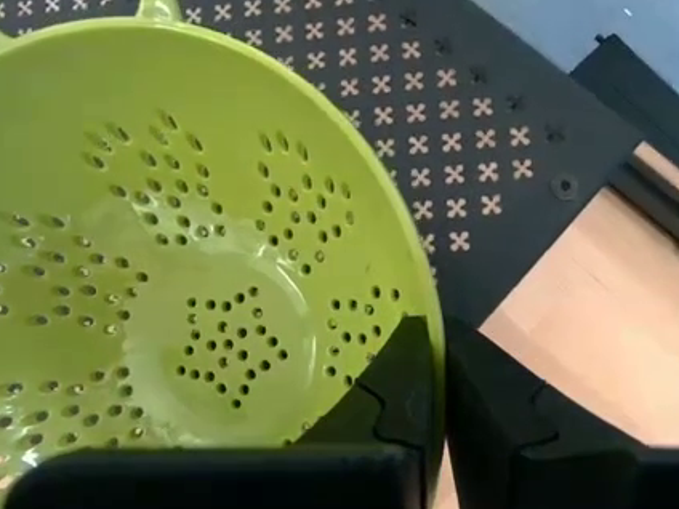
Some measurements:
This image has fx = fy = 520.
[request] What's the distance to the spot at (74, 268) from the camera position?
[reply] Looks like 0.158 m.
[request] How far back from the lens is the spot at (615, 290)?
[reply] Close to 0.300 m.
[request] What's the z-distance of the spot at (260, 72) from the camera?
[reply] It's about 0.113 m away.
